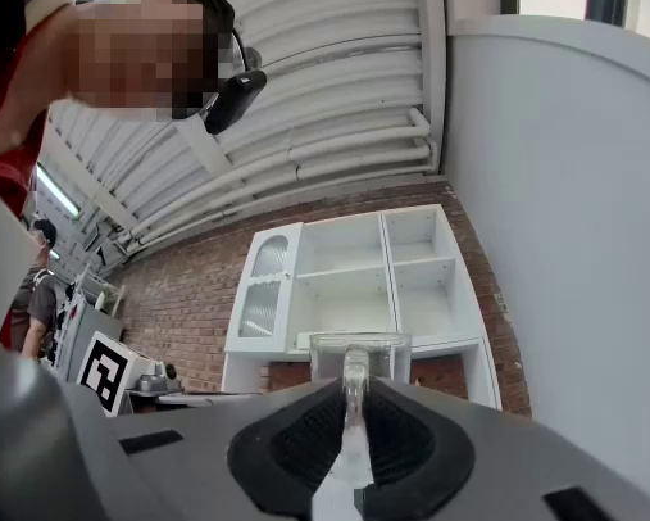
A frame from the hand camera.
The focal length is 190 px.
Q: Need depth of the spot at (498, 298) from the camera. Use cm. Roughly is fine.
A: 76 cm
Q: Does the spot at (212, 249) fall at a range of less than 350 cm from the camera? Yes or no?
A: yes
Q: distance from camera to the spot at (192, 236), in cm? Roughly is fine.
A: 219 cm
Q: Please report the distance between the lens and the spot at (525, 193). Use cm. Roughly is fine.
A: 53 cm
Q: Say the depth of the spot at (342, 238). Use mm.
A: 1074 mm
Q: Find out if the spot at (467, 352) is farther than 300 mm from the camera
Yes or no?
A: yes
